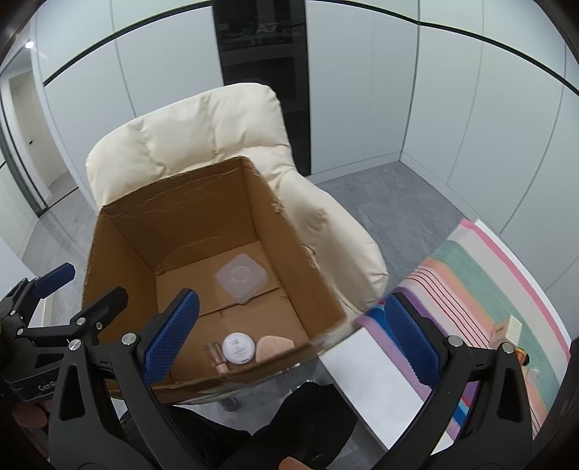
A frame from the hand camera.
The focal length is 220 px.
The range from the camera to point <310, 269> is 8.6 in.
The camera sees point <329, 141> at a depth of 44.4 in.
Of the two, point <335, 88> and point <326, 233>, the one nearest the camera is point <326, 233>.
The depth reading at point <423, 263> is 15.8 in.
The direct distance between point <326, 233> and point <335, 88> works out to 34.1 in.
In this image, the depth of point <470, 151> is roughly 34.3 in.
